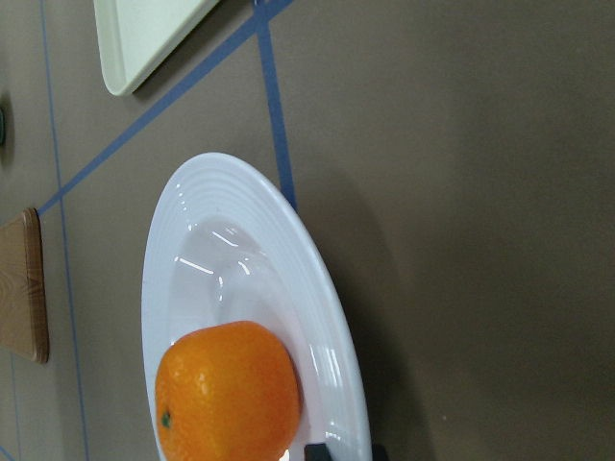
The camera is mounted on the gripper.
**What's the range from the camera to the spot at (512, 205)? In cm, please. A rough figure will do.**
Roughly 15cm.

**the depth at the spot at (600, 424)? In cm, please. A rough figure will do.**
The spot at (600, 424) sits about 13cm away.

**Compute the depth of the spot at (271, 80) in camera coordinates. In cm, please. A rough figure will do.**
23cm.

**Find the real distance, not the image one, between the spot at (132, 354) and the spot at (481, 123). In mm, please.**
Roughly 353mm in a straight line.

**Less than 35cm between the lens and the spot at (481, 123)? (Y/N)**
Y

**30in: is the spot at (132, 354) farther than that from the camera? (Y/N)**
N

